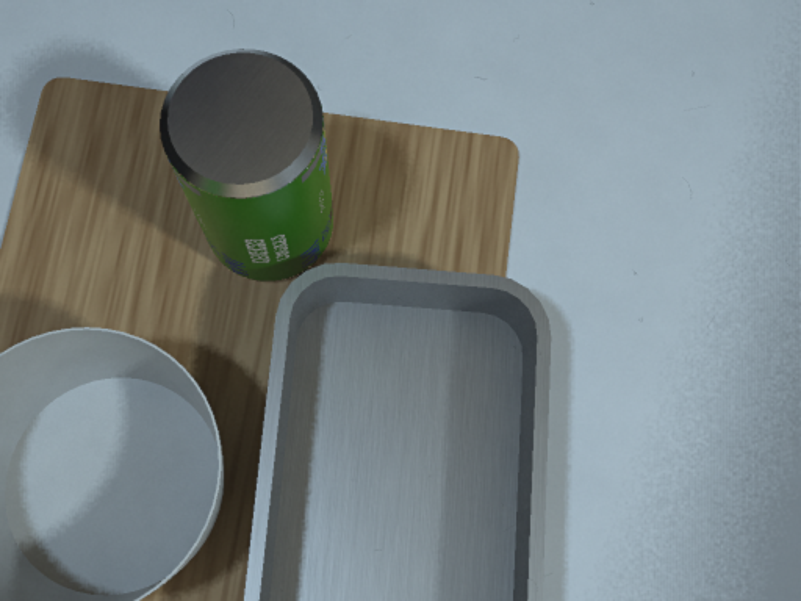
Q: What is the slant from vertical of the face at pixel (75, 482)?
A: About 90 degrees.
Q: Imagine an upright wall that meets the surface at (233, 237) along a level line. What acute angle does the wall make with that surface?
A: About 0 degrees.
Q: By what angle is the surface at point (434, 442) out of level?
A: About 0 degrees.
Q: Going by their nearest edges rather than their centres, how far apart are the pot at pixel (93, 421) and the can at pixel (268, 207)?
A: About 5.7 cm.
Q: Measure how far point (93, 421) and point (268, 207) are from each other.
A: About 15.5 cm.
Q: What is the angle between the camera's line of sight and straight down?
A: About 16 degrees.
